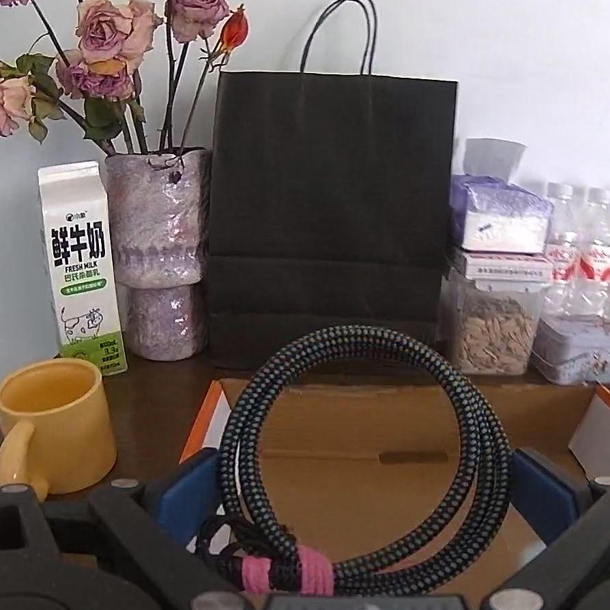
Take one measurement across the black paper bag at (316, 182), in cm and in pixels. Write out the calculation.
True size ≈ 24.5 cm
Edges: (212, 176), (448, 190)
Apparent size = √((448 - 212)² + (190 - 176)²) = 236 px
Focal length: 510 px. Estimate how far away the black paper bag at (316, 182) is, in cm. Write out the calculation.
Depth = focal length · true size / apparent size = 510 · 24.5 / 236 = 52.9 cm
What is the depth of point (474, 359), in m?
0.577
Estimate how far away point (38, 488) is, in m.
0.306
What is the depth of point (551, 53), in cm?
55.8
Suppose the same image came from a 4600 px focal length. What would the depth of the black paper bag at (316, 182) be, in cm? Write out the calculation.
Depth = focal length · true size / apparent size = 4600 · 24.5 / 236 = 477.5 cm
